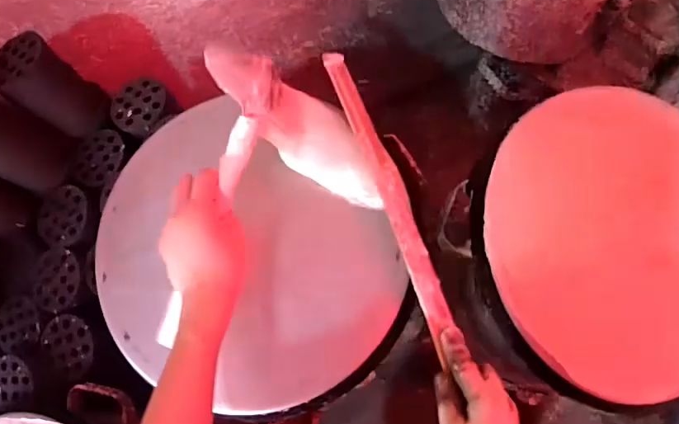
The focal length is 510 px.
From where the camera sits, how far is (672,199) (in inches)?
21.05

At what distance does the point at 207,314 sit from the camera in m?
0.420

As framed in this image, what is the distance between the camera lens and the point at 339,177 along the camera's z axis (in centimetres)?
54.2

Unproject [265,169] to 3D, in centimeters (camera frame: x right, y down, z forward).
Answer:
(-8.3, -4.9, 57.1)

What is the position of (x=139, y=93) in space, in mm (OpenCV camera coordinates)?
(-314, -199, 759)

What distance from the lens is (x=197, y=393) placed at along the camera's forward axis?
385 millimetres

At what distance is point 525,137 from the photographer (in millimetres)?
567

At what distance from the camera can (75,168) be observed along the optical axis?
74.7cm

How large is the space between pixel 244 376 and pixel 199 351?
0.132 meters

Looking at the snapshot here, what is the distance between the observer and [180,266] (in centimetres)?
44.3

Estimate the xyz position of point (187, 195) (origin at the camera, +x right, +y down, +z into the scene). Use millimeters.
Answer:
(-139, -17, 453)

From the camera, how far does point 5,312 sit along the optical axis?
0.678 m

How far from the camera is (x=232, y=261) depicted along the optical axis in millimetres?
434
